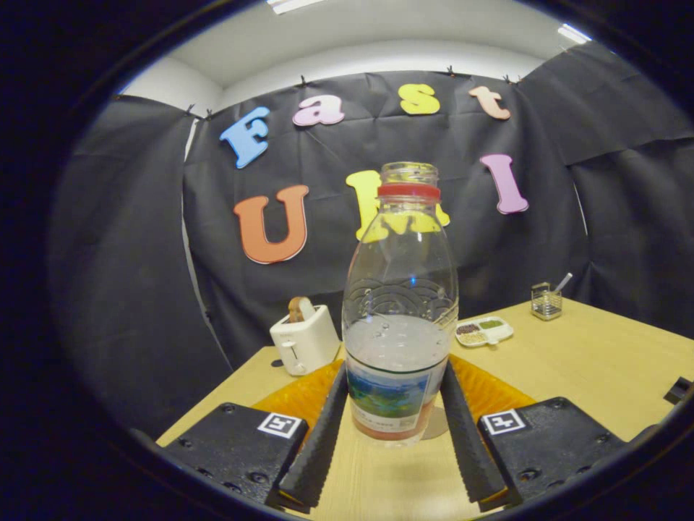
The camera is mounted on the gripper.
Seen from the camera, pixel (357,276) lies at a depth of 105 mm.
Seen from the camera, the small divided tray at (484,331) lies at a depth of 550 mm.
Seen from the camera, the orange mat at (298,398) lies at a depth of 95 mm.
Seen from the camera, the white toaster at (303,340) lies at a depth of 516 mm.
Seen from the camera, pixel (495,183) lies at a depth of 778 mm.
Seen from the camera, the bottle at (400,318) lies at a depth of 93 mm.
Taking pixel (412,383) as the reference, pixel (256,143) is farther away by 831 mm.
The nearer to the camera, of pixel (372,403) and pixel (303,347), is pixel (372,403).
